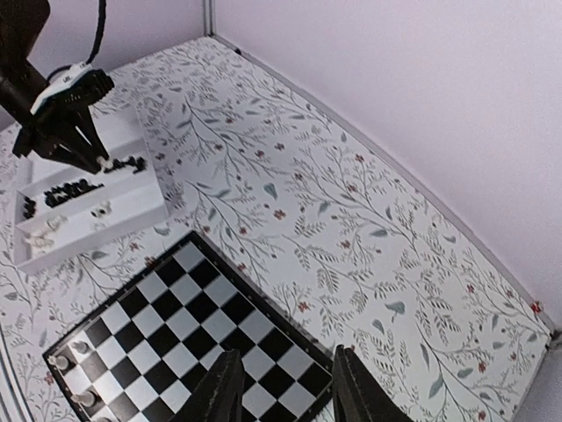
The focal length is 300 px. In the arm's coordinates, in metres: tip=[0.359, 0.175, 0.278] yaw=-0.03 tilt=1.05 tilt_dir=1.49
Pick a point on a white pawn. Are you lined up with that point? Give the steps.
White pawn: pixel (61, 362)
Where the gripper would land if lowered straight down: (269, 382)
Gap right in the picture ≈ -0.258 m
Gap up in the picture ≈ -0.010 m, after correcting for the viewing angle (in raw pixels, the point is above the landing spot)
Picture right, in the arm's axes = (cos(yaw), sin(yaw)) = (cos(-0.03), sin(-0.03)) = (1.000, -0.030)
Picture up, in the arm's axes = (-sin(yaw), cos(yaw)) = (0.030, 1.000)
Move = gap right × picture right + gap up × picture up = -0.258 × (1.000, -0.030) + (-0.010) × (0.030, 1.000) = (-0.258, -0.002) m
New position = tip + move = (0.359, 0.175) + (-0.258, -0.002) = (0.101, 0.173) m
Distance to move = √((-0.258)² + (-0.002)²) = 0.258 m
Lined up (within 0.02 m)? 0.258 ≥ 0.02, so no
